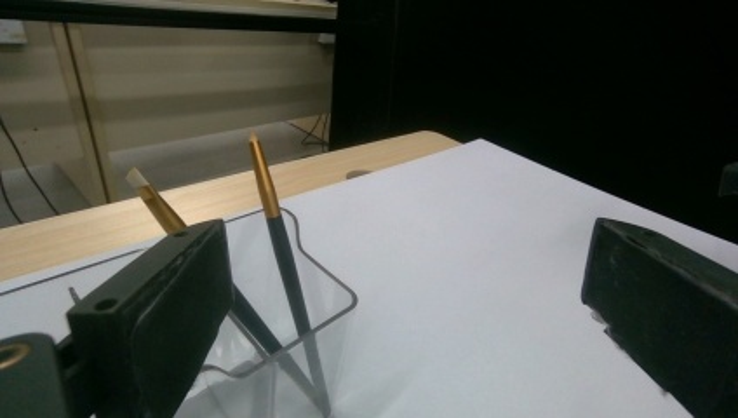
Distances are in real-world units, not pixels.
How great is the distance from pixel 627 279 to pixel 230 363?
0.19 metres

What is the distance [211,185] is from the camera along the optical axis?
0.42m

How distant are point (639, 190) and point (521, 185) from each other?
0.77 meters

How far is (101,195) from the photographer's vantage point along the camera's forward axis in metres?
1.29

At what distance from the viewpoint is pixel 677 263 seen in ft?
0.23

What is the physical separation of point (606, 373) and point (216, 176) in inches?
65.94

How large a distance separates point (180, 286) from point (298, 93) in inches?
71.70

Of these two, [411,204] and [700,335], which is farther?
[411,204]

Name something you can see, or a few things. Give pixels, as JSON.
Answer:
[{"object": "clear cup", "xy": [326, 335]}]

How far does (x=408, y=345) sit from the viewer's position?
0.812 feet

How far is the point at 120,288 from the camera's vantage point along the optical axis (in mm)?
57

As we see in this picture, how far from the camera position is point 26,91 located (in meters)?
1.02

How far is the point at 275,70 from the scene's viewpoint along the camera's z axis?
5.319 feet

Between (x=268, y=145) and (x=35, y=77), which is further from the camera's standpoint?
(x=268, y=145)

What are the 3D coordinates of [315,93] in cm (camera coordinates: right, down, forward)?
(-26.4, -57.0, 185.5)

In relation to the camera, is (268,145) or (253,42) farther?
(268,145)

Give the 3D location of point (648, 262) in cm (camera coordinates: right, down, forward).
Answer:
(5.6, 1.1, 7.5)

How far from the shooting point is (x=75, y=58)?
1077mm
